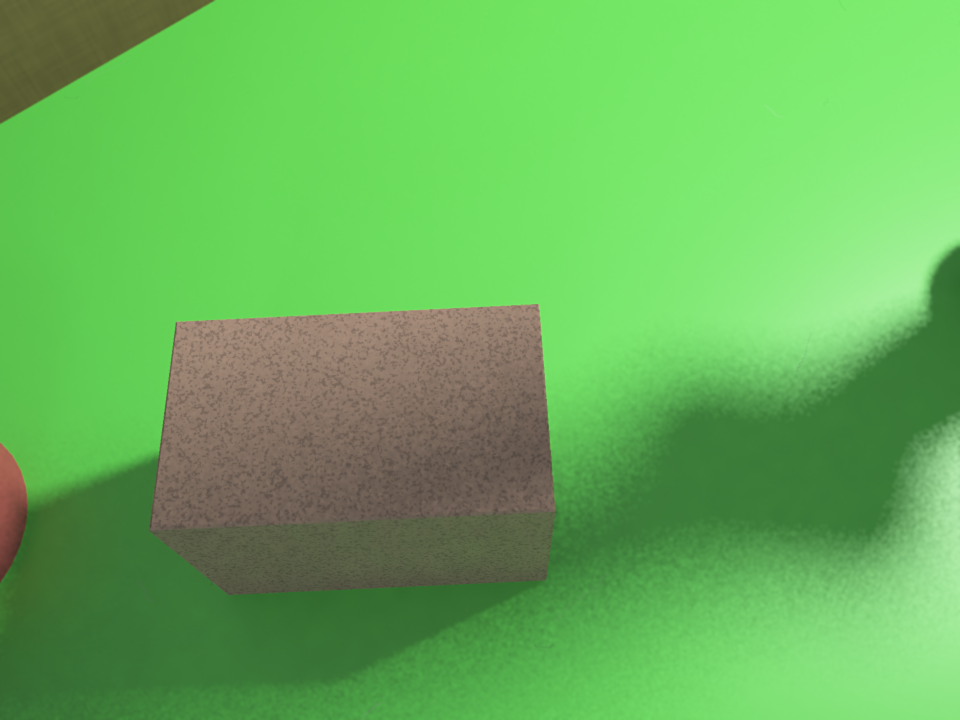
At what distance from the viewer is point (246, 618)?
1.103 feet

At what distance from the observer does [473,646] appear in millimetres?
329

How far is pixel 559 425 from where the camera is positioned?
1.204 ft

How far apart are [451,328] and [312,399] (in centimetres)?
4.9

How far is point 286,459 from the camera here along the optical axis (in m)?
0.273

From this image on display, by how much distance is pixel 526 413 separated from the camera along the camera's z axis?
277 millimetres

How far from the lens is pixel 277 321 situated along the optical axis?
0.295 meters

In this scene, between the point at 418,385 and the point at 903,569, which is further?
the point at 903,569

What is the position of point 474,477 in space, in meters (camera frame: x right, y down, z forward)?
(-0.002, 0.034, 0.269)

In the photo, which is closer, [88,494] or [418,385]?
[418,385]

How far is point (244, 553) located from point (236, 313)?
0.136m

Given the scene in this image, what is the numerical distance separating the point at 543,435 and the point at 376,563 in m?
0.078

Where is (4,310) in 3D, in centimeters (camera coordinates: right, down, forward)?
(-20.7, -2.2, 40.0)

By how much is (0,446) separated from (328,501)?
17.2 cm

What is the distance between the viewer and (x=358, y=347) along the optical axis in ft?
0.950

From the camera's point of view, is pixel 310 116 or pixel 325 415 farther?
pixel 310 116

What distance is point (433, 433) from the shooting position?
0.904 ft
